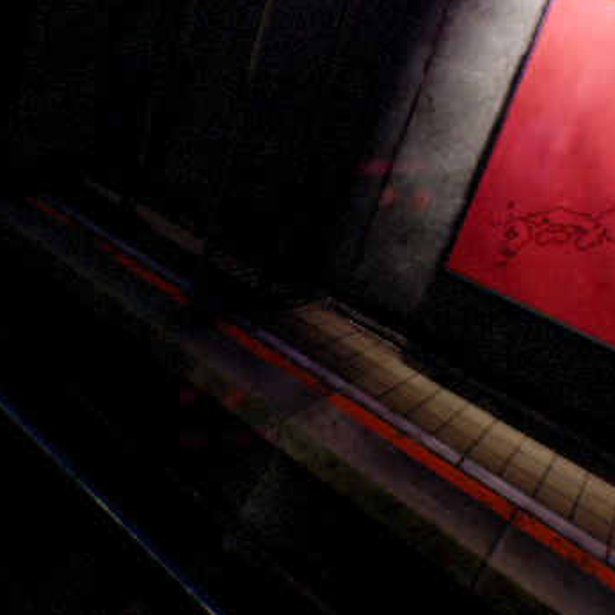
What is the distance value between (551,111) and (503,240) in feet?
4.46

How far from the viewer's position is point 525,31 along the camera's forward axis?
609 cm

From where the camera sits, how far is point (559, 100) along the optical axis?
5.42 meters

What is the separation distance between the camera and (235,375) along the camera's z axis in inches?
222

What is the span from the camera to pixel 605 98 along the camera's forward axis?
204 inches

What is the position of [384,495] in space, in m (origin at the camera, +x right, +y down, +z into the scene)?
(0.64, 1.55, 4.79)

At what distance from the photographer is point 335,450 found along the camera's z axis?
5.03m

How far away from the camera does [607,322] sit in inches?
217

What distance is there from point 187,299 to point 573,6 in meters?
5.11

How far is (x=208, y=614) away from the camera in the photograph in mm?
4302

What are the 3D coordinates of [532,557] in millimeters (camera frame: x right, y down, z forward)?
(1774, 1959, 4535)

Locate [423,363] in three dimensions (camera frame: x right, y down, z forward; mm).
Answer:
(1481, 698, 7235)

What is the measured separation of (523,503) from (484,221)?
283 centimetres

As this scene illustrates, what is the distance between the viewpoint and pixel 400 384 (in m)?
6.51

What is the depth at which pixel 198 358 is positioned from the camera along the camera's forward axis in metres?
5.80
